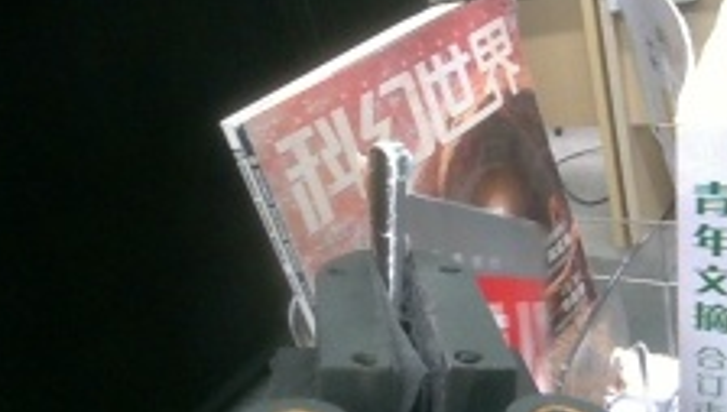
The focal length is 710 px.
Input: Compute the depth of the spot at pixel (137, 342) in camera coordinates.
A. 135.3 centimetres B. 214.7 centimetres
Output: A. 135.3 centimetres
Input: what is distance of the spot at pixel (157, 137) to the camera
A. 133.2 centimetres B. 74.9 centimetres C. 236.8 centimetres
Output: A. 133.2 centimetres
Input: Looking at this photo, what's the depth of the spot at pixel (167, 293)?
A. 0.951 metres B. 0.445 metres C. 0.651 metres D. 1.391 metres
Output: D. 1.391 metres
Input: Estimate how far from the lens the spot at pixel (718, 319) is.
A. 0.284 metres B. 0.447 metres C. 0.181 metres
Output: C. 0.181 metres
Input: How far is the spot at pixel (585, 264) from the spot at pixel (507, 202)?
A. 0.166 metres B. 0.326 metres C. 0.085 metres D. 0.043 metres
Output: C. 0.085 metres
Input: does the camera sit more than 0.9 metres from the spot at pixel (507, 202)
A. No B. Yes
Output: A. No
